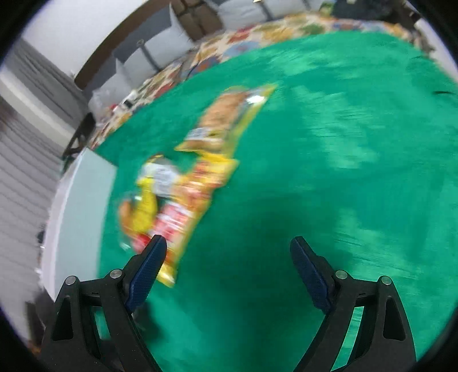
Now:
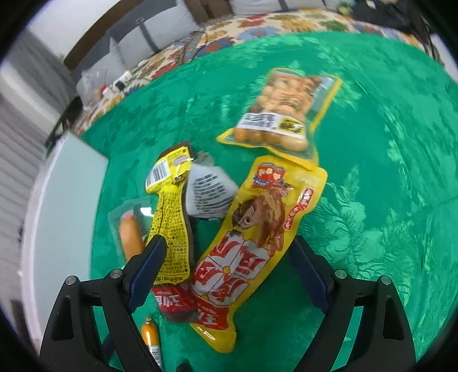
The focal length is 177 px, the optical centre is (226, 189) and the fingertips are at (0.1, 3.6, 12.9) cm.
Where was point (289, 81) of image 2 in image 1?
[225, 100]
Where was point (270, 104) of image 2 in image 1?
[207, 120]
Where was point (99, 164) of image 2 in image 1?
[110, 171]
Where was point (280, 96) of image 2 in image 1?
[214, 113]
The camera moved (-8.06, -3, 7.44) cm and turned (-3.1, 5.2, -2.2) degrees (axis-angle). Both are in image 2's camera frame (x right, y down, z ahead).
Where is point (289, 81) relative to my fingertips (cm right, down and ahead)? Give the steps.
In image 1: (225, 100)
Lens distortion: too large to triangulate
Estimated depth ~ 14.5 cm
Right of the camera ~ 6.3 cm
Down from the camera ~ -10.9 cm
From the fingertips = (right, down, depth) - fingertips = (6.3, -10.9, 14.5) - (0.1, 3.6, 12.9) = (6.2, -14.5, 1.6) cm
Between the fingers? no
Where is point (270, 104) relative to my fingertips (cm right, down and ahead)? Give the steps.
In image 1: (207, 120)
Lens distortion: too large to triangulate
Estimated depth ~ 14.0 cm
Right of the camera ~ 3.9 cm
Down from the camera ~ -7.6 cm
From the fingertips = (right, down, depth) - fingertips = (3.9, -7.6, 14.0) - (0.1, 3.6, 12.9) = (3.8, -11.2, 1.1) cm
Between the fingers? no
